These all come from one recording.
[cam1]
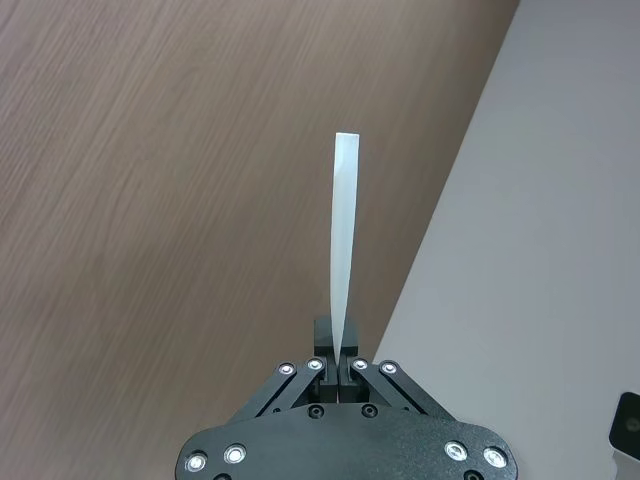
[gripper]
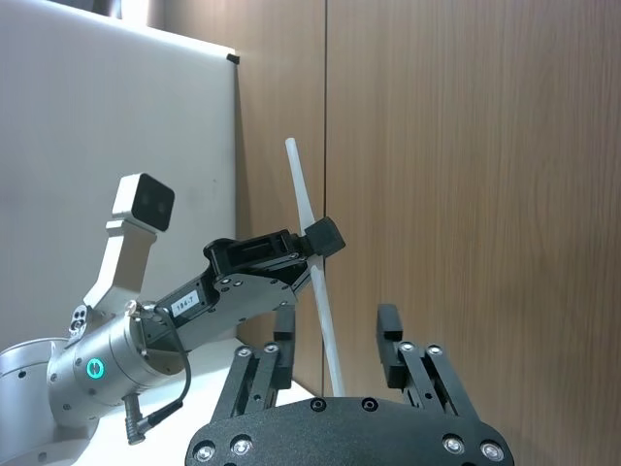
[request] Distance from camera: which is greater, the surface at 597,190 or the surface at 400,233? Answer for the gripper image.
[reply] The surface at 400,233.
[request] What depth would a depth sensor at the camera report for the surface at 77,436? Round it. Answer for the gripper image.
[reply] 10 inches.
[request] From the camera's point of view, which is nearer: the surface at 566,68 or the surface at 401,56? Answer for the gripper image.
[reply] The surface at 566,68.
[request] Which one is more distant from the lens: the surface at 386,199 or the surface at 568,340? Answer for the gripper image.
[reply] The surface at 386,199.
